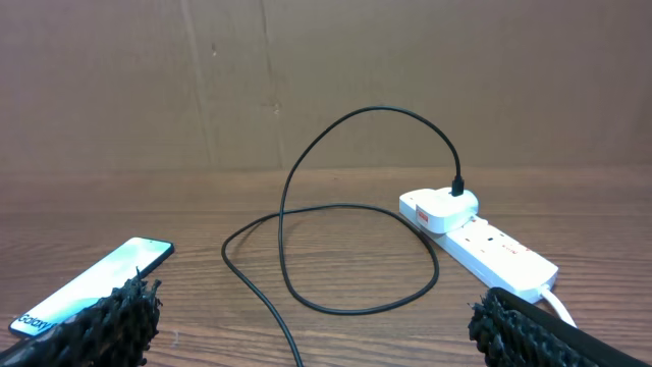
the white power strip camera distance (cm)	32
the phone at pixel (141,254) camera distance (cm)	42
the white power strip left/right of gripper	right
the phone left-right relation to gripper	left
